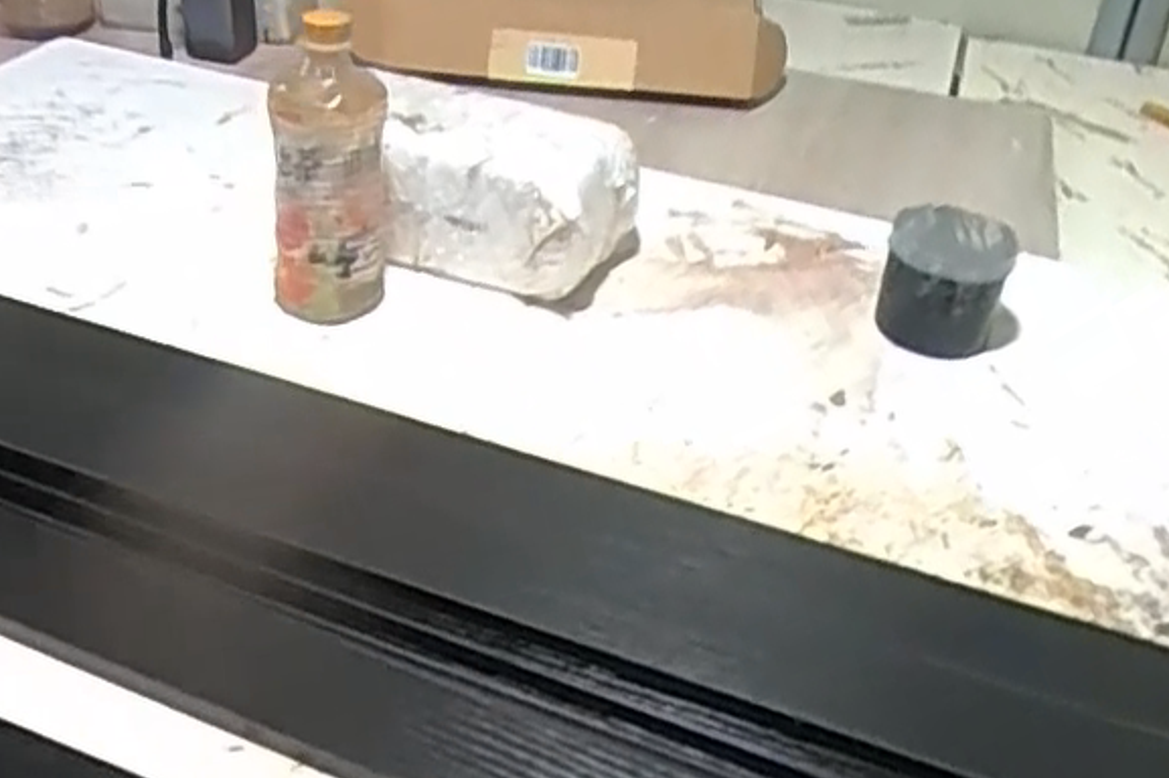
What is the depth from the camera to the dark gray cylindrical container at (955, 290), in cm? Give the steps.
Opposite edges: (963, 209), (920, 355)
Actual size parallel to the image plane ~ 10.5 cm
Size in pixels = sqrt((963 - 920)**2 + (355 - 209)**2) = 152 px
Focal length ~ 1190 px
Depth = focal length * actual size / size in pixels = 1190 * 10.5 / 152 = 82.2 cm
